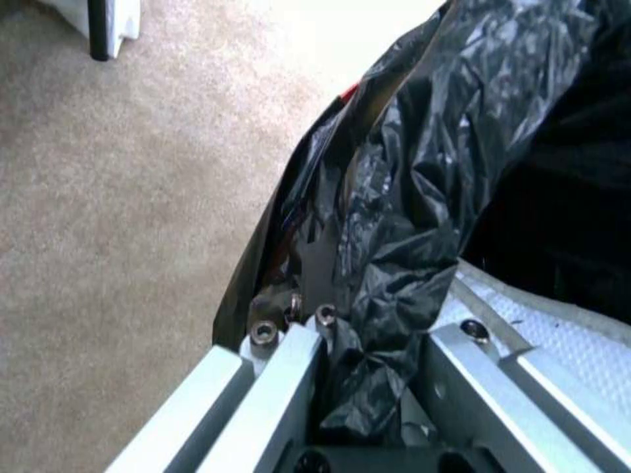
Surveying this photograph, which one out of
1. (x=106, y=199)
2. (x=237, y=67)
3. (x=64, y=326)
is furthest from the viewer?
(x=237, y=67)

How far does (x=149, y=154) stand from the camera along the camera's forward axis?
1.630ft

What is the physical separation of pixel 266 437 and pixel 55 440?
36.5 centimetres

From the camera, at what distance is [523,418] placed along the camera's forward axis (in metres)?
0.07

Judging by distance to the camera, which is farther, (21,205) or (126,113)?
(126,113)

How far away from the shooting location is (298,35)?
863mm

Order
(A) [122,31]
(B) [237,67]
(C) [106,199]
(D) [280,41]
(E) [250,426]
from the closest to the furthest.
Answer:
1. (E) [250,426]
2. (C) [106,199]
3. (A) [122,31]
4. (B) [237,67]
5. (D) [280,41]

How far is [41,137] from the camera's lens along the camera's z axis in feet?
1.41

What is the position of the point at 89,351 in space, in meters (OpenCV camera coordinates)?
(-0.250, 0.096, 0.357)

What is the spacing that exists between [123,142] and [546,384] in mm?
549

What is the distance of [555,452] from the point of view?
65mm

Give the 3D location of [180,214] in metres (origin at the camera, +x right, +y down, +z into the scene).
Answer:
(-0.198, -0.025, 0.477)

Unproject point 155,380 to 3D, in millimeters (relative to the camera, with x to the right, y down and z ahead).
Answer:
(-185, 126, 374)

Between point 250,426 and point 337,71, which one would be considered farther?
point 337,71

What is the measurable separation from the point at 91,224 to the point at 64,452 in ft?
0.67

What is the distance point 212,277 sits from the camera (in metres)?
0.46

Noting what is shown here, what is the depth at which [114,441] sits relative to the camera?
334 mm

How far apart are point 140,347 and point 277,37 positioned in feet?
2.15

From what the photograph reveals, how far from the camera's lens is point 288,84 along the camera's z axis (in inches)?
29.33

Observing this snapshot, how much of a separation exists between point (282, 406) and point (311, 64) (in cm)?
84.3

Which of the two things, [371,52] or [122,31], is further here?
[371,52]

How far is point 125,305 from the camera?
39.3 centimetres
